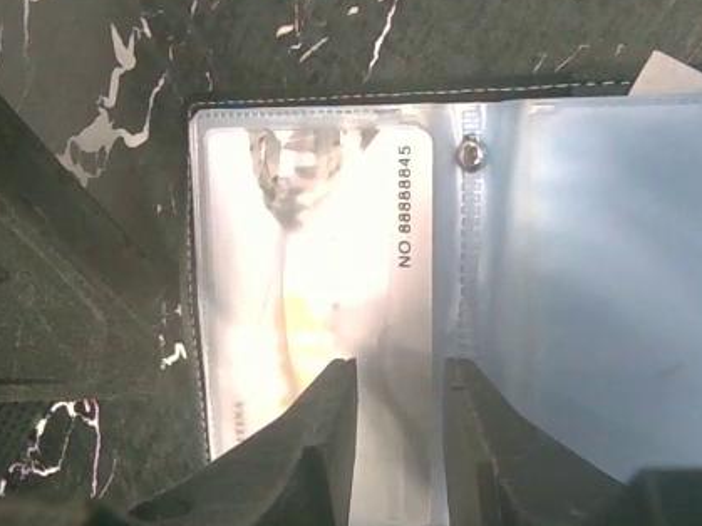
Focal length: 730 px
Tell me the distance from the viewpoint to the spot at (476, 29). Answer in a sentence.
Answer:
From where the picture was taken, the spot at (476, 29) is about 15.0 centimeters away.
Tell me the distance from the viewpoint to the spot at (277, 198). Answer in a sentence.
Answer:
From where the picture was taken, the spot at (277, 198) is about 16.4 centimeters away.
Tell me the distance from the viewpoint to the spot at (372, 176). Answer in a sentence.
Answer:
From where the picture was taken, the spot at (372, 176) is about 15.3 centimeters away.
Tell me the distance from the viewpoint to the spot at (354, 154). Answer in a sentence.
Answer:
From where the picture was taken, the spot at (354, 154) is about 15.4 centimeters away.
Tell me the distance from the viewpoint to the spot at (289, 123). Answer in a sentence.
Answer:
From where the picture was taken, the spot at (289, 123) is about 16.0 centimeters away.
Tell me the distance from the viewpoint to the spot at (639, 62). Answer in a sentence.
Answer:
From where the picture was taken, the spot at (639, 62) is about 13.3 centimeters away.
